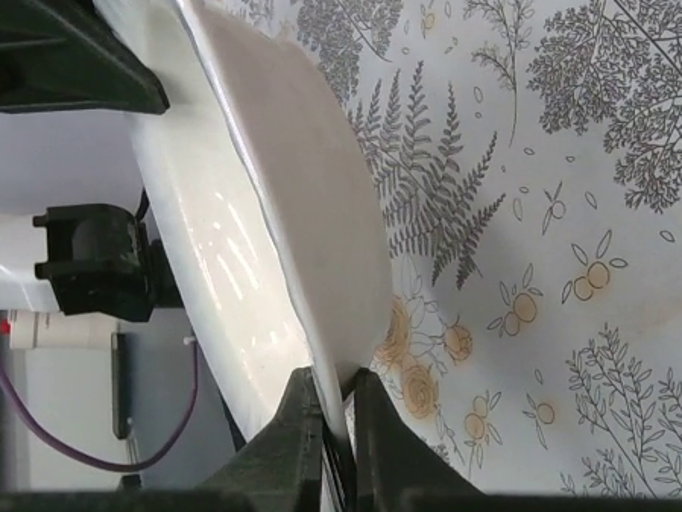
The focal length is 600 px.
Comparing the point at (x=448, y=146) with the point at (x=307, y=8), the nearer to the camera is the point at (x=448, y=146).
The camera is separated from the point at (x=166, y=44) by 7.7 inches.
The segment joining the point at (x=67, y=290) and the point at (x=316, y=458) has a length of 16.6 inches.
The scene depth at the point at (x=483, y=385) is 10.2 inches.
Comparing how far the point at (x=316, y=458) and the point at (x=67, y=290) are from the camera, the farther is the point at (x=67, y=290).
Along the camera's viewing axis, the point at (x=117, y=120) is 30.0 inches out.
